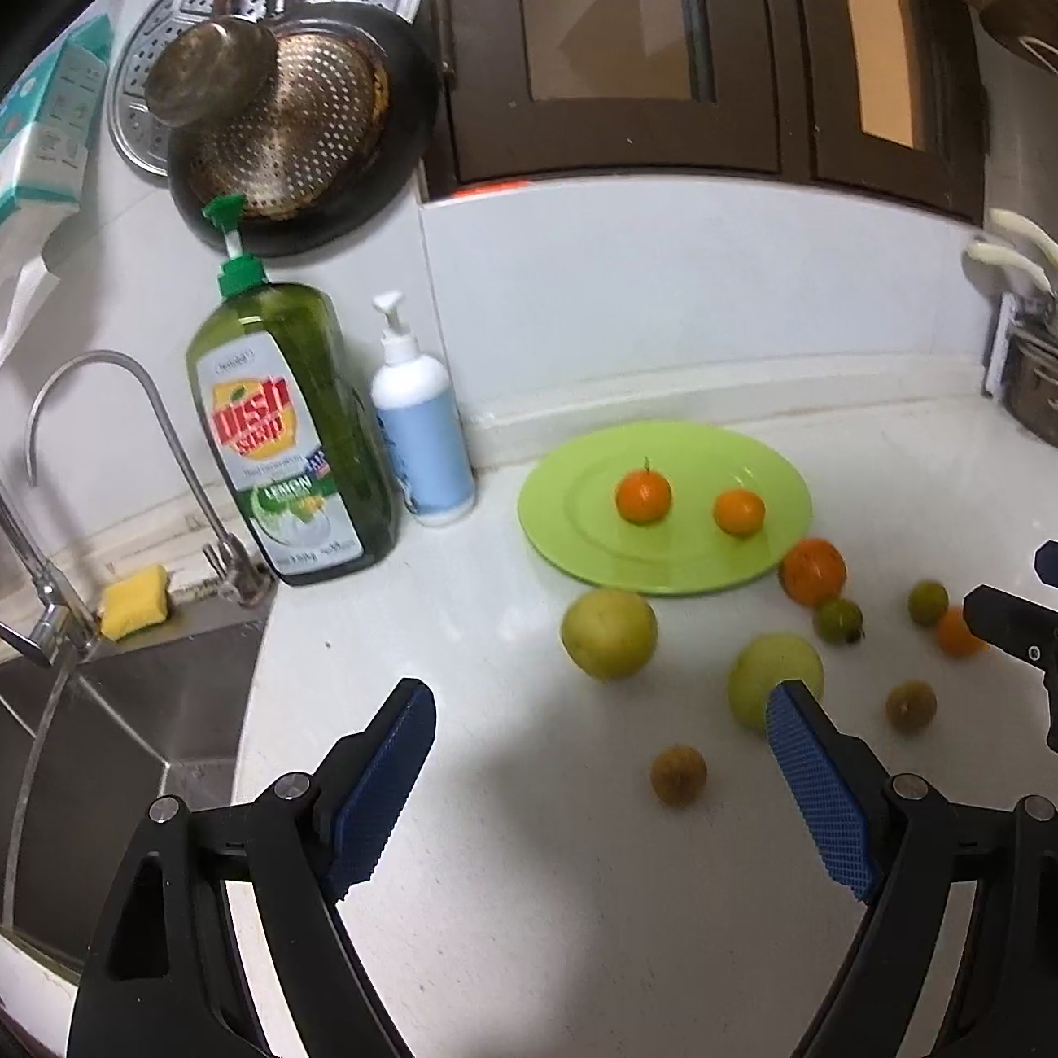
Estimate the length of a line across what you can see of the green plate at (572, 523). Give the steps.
Real span ≈ 21.7 cm
Edge pixels: (518, 508), (810, 508)
Apparent span = 810 - 518 = 292 px
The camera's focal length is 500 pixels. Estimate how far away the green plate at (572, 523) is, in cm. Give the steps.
Depth = focal length * real span / apparent span = 500 * 21.7 / 292 = 37.2 cm
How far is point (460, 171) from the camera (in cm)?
34.1
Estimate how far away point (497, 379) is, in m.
0.419
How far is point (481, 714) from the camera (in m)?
0.256
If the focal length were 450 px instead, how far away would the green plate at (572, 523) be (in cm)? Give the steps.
Depth = focal length * real span / apparent span = 450 * 21.7 / 292 = 33.4 cm
